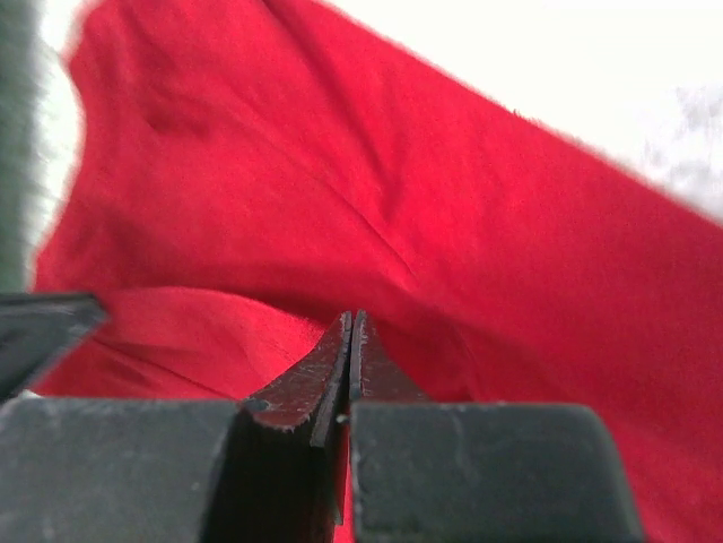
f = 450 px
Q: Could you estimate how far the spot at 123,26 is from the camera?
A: about 21.2 centimeters
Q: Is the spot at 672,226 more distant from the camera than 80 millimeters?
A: yes
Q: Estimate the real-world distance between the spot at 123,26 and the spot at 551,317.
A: about 23.5 centimeters
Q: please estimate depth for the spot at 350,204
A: about 18.8 centimeters
